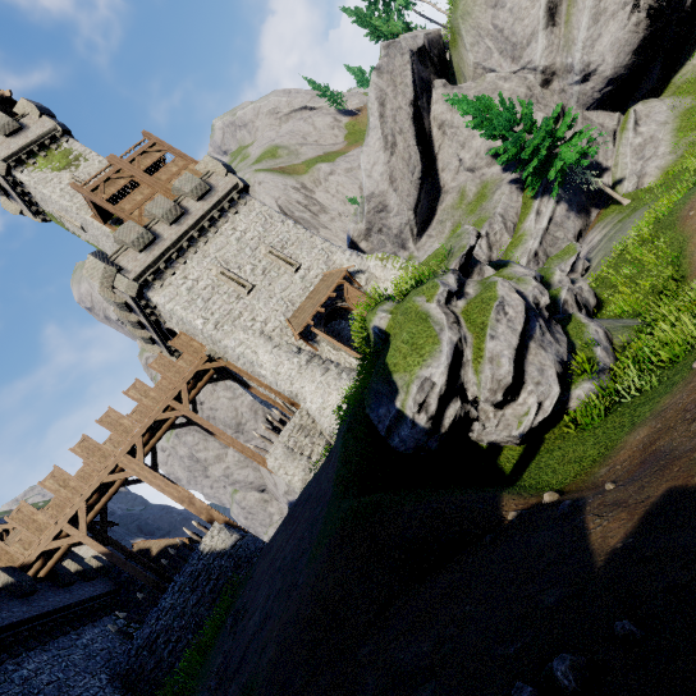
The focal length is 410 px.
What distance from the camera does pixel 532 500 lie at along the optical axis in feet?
25.0

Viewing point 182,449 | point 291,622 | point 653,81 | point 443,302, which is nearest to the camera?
point 291,622

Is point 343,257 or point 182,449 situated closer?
point 343,257

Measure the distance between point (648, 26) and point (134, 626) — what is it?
50.7 meters

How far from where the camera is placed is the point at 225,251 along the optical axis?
2671 cm

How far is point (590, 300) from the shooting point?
17048 mm

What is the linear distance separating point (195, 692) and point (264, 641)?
6.63m

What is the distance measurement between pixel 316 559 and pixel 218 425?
5270 centimetres

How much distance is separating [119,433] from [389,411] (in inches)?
804

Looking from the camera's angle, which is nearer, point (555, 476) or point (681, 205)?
point (555, 476)

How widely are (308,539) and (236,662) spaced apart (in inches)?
121

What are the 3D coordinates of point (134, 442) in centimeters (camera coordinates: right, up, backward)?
(-1222, -544, -2439)

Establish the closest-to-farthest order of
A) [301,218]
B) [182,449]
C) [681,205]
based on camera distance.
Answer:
1. [681,205]
2. [301,218]
3. [182,449]

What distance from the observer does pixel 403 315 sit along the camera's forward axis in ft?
38.0

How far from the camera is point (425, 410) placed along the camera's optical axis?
9.58 m

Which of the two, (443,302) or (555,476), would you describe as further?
(443,302)

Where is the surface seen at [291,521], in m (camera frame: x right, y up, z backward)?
(-2.23, -6.93, -16.46)

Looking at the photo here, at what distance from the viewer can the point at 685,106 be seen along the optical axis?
89.5 feet

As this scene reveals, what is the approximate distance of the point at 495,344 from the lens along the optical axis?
9.53m

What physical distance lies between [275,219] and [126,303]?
1093cm

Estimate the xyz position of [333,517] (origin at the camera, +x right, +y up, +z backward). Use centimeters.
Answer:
(-33, -406, -981)

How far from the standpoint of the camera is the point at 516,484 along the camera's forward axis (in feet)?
28.8

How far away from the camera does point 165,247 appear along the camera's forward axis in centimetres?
2563
